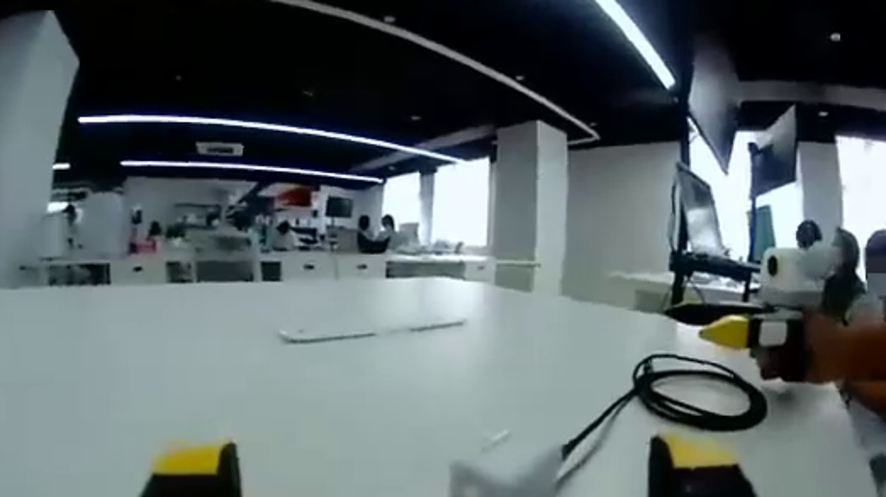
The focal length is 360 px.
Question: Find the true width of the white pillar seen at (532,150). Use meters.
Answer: Something like 1.00 m.

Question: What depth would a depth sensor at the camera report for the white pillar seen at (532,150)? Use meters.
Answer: Close to 4.29 m.

